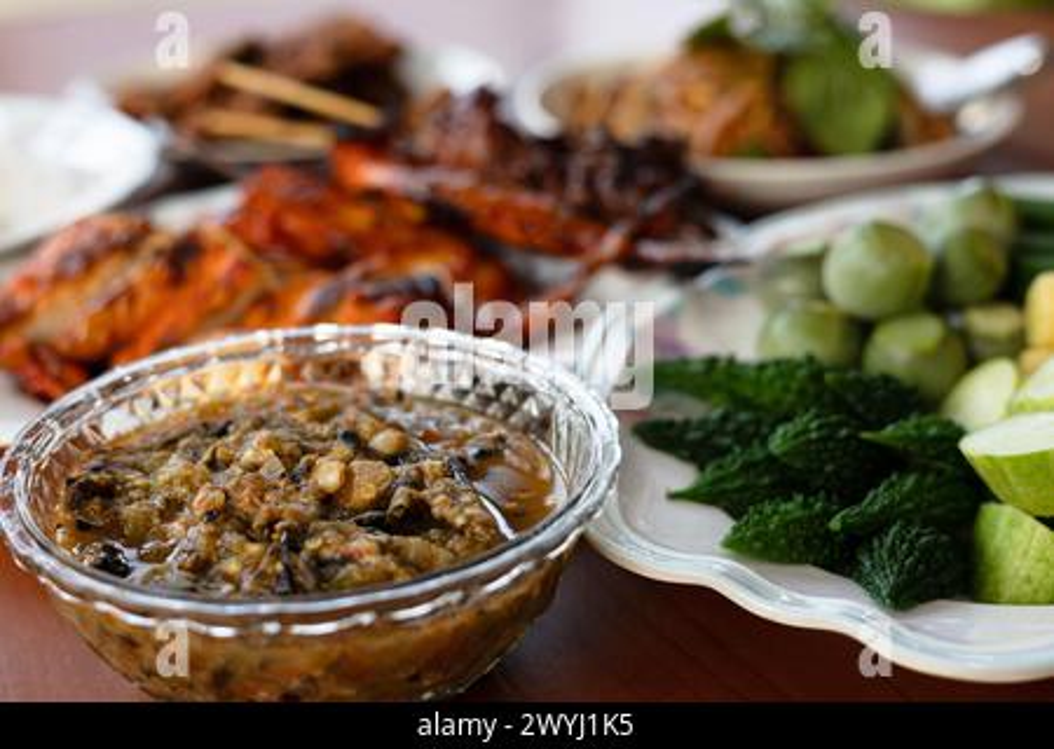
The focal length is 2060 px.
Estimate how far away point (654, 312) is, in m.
0.694
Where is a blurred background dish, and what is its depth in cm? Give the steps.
Location: (781, 148)
Opposite edges: (514, 106), (991, 148)
Size in pixels = sqrt((991 - 514)**2 + (148 - 106)**2) = 479 px
Actual size ~ 19.5 cm
Depth = focal length * actual size / size in pixels = 2060 * 19.5 / 479 = 83.9 cm
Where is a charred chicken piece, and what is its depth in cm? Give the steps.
Location: (359, 235)
Opposite edges: (242, 202), (509, 277)
Size in pixels = sqrt((509 - 242)**2 + (277 - 202)**2) = 277 px
Actual size ~ 10.1 cm
Depth = focal length * actual size / size in pixels = 2060 * 10.1 / 277 = 75.1 cm
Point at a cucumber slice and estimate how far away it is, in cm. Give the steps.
Location: (982, 394)
Opposite edges: (952, 420), (1015, 366)
Size in pixels = sqrt((1015 - 952)**2 + (420 - 366)**2) = 83 px
Actual size ~ 2.6 cm
Depth = focal length * actual size / size in pixels = 2060 * 2.6 / 83 = 64.5 cm
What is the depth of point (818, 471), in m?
0.593
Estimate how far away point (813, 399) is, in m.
0.626
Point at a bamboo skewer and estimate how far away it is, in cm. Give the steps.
Location: (298, 94)
Opposite edges: (216, 71), (382, 120)
Size in pixels = sqrt((382 - 216)**2 + (120 - 71)**2) = 173 px
Actual size ~ 7.4 cm
Depth = focal length * actual size / size in pixels = 2060 * 7.4 / 173 = 88.1 cm
